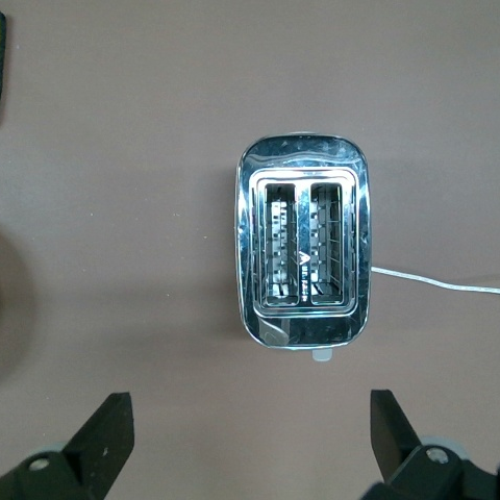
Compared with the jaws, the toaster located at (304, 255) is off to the right.
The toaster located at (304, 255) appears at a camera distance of 46.5 centimetres.
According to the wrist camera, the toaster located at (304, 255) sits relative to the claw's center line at 2.0 centimetres up.
